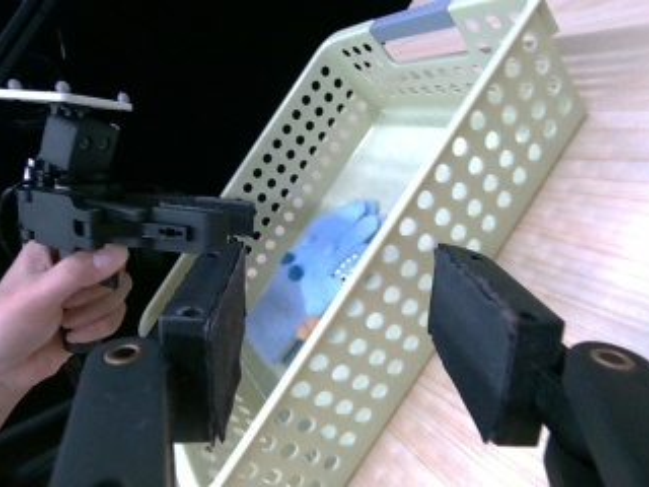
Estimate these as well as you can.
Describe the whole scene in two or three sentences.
A pale, perforated plastic basket lies on a light wood-grain surface with a soft blue fabric item inside. Two black gripper jaws are in the foreground, and a hand on the left holds a black device with a white plate on top. The background at the upper left is very dark.
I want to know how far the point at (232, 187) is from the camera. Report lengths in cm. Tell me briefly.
From where the picture was taken, the point at (232, 187) is about 37 centimetres away.
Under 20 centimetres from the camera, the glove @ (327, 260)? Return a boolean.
false
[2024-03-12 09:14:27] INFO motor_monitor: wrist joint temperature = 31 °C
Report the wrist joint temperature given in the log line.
31 °C
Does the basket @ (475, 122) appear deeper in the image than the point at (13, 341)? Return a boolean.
false
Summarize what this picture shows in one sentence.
A pale plastic basket with round holes holds a soft blue item, seen between black gripper jaws, while a hand holds another black device at the left.
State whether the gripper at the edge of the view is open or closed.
It is open.
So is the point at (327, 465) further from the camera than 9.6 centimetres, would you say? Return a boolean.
true
